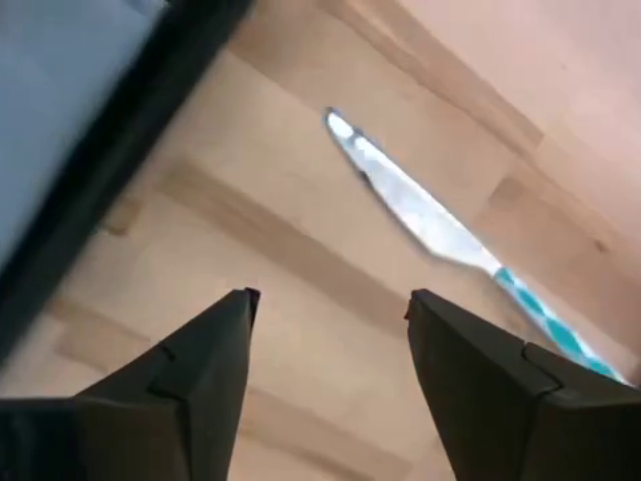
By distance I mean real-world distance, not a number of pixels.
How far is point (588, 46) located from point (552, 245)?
93mm

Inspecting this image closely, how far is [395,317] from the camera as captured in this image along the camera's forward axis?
0.214 meters

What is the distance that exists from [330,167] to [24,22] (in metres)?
0.124

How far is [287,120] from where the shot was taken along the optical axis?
182 mm

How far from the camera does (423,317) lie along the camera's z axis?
9.6 cm

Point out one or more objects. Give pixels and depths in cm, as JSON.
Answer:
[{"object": "teal-handled knife", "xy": [434, 227], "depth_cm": 20.8}]

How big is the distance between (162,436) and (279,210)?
0.467 ft

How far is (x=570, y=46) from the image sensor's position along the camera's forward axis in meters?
0.203

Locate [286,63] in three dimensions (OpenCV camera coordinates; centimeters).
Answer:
(-1.4, -7.2, 17.7)

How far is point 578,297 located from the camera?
23.4 centimetres

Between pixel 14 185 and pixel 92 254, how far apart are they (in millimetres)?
39

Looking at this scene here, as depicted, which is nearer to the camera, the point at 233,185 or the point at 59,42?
the point at 59,42

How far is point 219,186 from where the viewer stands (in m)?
0.182

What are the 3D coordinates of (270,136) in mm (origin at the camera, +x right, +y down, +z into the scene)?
(-21, -43, 182)

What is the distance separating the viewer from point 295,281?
0.651 ft

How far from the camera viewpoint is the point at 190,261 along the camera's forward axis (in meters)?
0.186

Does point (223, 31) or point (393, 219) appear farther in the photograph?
point (393, 219)

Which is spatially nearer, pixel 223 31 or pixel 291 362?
pixel 223 31
